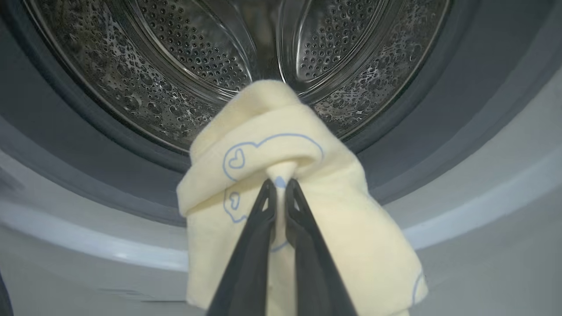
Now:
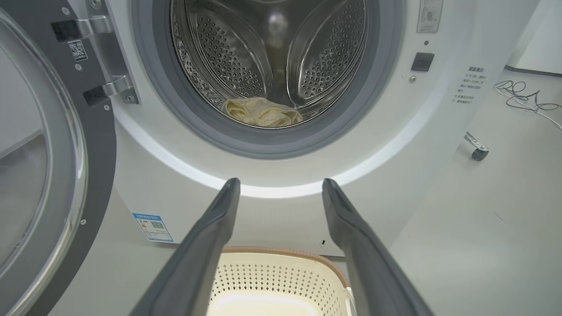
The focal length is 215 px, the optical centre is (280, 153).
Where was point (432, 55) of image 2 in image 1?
out of view
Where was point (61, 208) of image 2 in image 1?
out of view
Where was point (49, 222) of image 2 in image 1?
out of view
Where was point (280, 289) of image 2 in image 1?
out of view
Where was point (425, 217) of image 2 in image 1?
hidden
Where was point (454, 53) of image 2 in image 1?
out of view
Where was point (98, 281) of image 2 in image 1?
out of view
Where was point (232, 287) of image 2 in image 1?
out of view
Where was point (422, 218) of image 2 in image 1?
hidden
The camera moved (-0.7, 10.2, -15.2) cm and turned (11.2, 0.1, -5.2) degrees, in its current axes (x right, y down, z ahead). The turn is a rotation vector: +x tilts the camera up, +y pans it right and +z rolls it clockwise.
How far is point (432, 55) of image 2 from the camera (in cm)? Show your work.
In image 1: out of view, so can't triangulate
Depth by eye ≈ 25.3 cm
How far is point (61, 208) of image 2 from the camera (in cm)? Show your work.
In image 1: out of view, so can't triangulate
Depth by eye ≈ 18.5 cm
